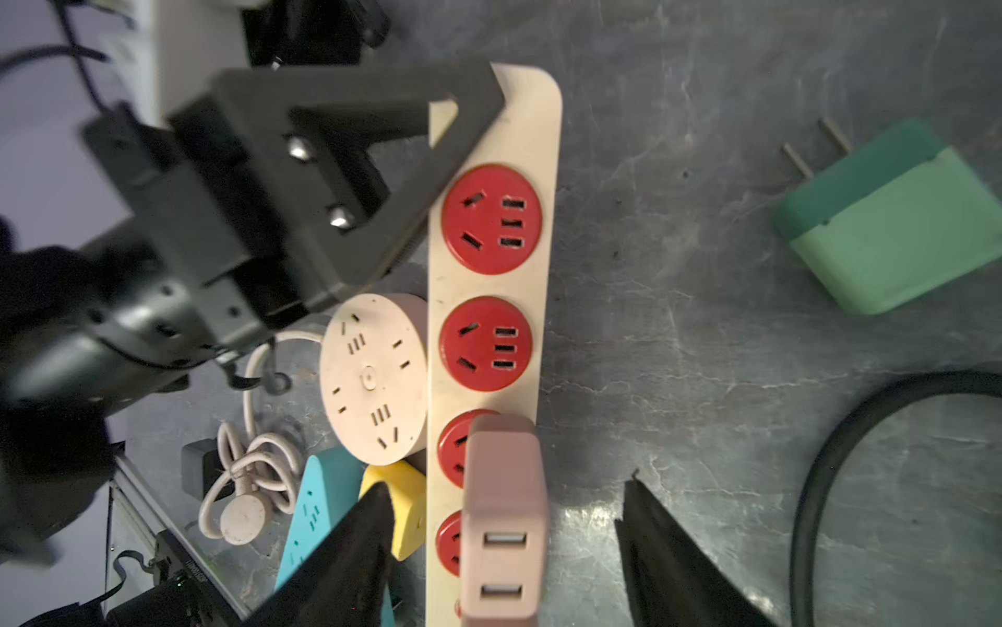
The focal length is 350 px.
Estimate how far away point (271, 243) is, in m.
0.102
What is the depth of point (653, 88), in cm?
16.7
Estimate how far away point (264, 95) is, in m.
0.095
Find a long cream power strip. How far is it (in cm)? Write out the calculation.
Position in the image: (520, 144)
Edge pixels: (428, 342), (541, 351)
Apparent size = sqrt((541 - 428)^2 + (351 - 342)^2) = 113 px
Actual size: about 4.1 cm
Depth = focal length * actual size / apparent size = 350 * 4.1 / 113 = 12.7 cm
